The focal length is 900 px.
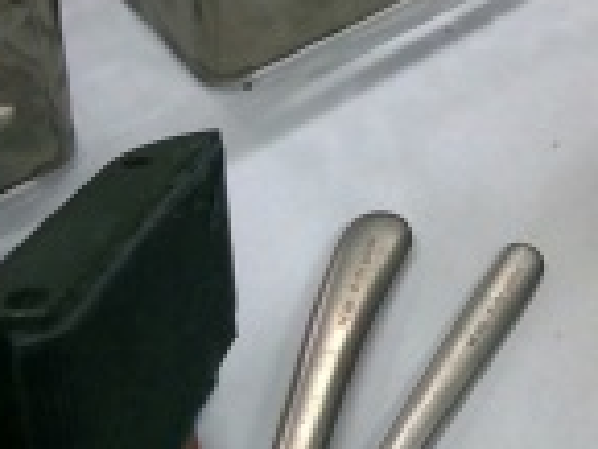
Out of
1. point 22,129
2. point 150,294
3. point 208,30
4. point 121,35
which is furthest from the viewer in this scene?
point 121,35

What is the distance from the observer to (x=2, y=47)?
20.7 cm

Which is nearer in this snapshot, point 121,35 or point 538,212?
point 538,212

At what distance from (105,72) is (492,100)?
117 millimetres

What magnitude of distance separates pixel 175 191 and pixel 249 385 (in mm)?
142

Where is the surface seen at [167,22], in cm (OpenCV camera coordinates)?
(-3.8, -6.0, 27.0)

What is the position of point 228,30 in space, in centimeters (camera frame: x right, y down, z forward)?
(-1.9, -5.4, 25.5)

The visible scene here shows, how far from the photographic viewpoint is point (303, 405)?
0.706 ft

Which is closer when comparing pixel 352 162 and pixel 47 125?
pixel 47 125

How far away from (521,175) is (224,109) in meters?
0.090

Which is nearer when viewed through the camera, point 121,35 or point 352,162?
point 352,162

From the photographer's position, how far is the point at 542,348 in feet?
0.764

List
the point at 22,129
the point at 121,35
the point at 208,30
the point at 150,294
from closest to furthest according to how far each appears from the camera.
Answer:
the point at 150,294
the point at 22,129
the point at 208,30
the point at 121,35

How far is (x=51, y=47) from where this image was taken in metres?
0.217

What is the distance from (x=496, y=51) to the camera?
0.961ft

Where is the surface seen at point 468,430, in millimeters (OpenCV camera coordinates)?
(41, 50, 220)

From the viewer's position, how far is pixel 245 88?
0.274 meters

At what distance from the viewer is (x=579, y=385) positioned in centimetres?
22.7

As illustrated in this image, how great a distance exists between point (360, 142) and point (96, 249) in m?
0.194

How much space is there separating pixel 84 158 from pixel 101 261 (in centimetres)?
18.5

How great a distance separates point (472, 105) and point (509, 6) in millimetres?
52

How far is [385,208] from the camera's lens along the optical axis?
254 millimetres

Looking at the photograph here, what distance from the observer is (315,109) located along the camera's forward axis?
272 millimetres
